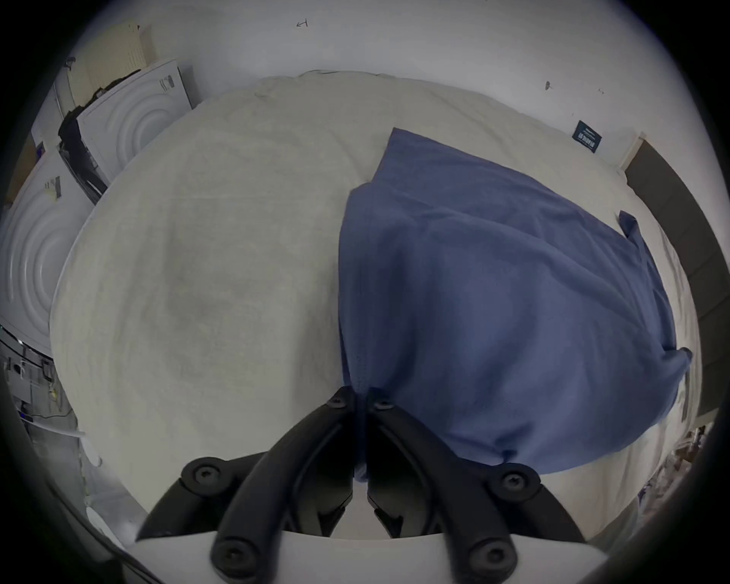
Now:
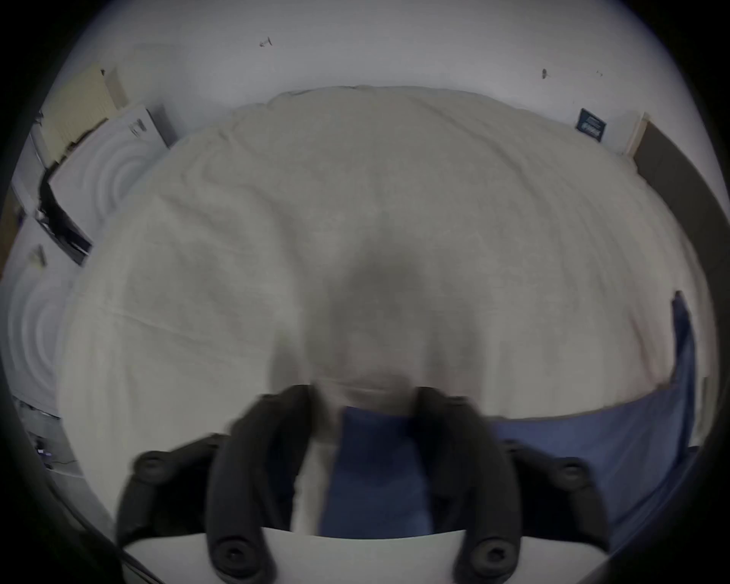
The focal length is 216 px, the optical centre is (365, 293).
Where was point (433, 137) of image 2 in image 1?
[440, 117]
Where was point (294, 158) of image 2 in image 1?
[337, 114]
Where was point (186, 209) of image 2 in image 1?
[243, 135]
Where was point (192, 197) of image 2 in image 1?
[248, 129]
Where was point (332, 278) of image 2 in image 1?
[374, 168]
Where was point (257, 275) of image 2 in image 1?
[320, 163]
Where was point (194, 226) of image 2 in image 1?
[256, 143]
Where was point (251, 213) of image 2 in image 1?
[311, 137]
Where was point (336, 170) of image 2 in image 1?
[371, 124]
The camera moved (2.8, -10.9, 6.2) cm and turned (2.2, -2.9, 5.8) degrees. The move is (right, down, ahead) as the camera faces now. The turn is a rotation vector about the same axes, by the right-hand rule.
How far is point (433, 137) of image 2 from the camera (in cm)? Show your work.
Same point in image 1: (440, 117)
Lens distortion: too large to triangulate
Depth by eye ≈ 23.1 cm
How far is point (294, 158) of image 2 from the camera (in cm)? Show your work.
Same point in image 1: (337, 114)
Lens distortion: too large to triangulate
Depth by eye ≈ 22.0 cm
